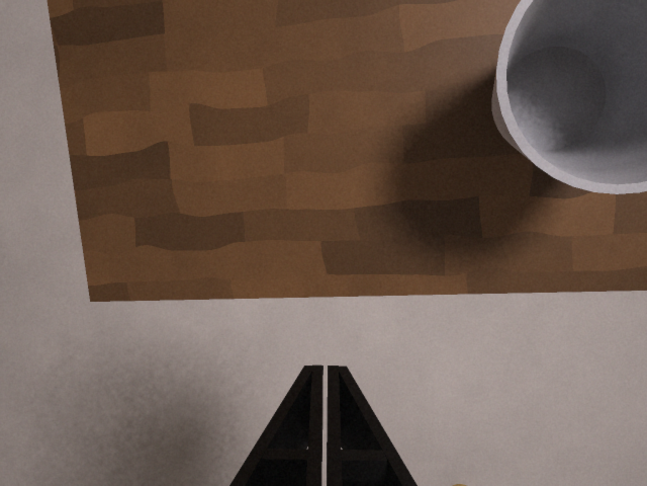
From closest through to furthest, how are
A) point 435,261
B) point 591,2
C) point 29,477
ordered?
point 591,2, point 435,261, point 29,477

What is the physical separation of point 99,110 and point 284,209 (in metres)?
0.117

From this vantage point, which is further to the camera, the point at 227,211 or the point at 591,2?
the point at 227,211

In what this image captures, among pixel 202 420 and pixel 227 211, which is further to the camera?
pixel 202 420

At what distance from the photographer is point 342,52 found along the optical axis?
0.843 feet

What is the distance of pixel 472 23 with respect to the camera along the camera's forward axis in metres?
0.244

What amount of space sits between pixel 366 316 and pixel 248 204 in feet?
0.289

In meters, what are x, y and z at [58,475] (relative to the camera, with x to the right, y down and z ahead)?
(-0.171, 0.150, 0.331)

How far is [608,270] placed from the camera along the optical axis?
0.252 m

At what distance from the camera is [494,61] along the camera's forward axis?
24.5cm

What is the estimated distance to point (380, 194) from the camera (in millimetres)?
265

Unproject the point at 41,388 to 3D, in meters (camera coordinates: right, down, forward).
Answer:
(-0.177, 0.091, 0.322)

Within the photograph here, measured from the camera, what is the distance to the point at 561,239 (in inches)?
9.98

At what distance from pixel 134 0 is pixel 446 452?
295mm

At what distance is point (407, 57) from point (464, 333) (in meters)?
0.143

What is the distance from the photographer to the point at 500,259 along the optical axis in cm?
26.0

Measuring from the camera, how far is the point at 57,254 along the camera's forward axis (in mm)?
305

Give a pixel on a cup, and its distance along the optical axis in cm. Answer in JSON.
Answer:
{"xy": [576, 91], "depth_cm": 23.8}
